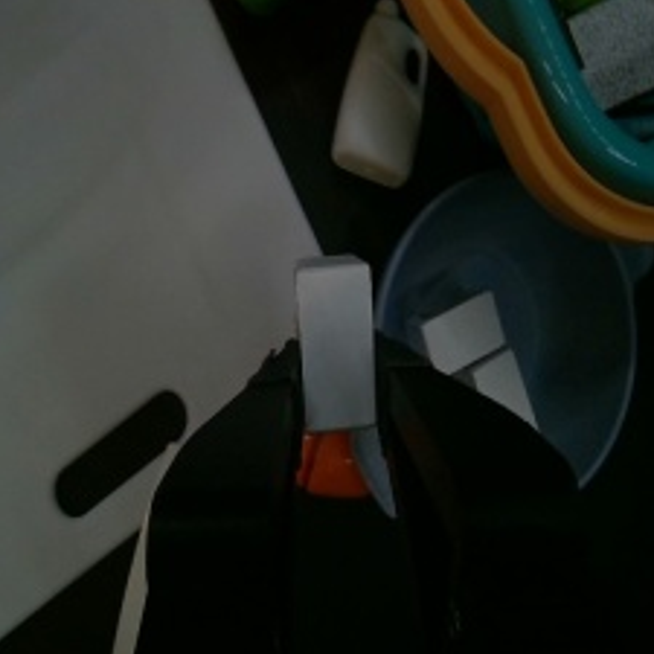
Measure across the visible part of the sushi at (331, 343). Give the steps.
True size ≈ 1.9 cm
Opposite edges: (301, 345), (374, 341)
Size in pixels = √((374 − 301)² + (345 − 341)²) = 73 px
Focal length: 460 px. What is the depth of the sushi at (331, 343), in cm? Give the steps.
Distance = focal length × true size ÷ size in pixels = 460 × 1.9 ÷ 73 = 12.0 cm
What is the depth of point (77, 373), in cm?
22.7
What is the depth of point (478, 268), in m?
0.23
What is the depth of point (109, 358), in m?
0.23
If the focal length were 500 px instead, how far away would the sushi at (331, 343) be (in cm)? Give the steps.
Distance = focal length × true size ÷ size in pixels = 500 × 1.9 ÷ 73 = 13.0 cm
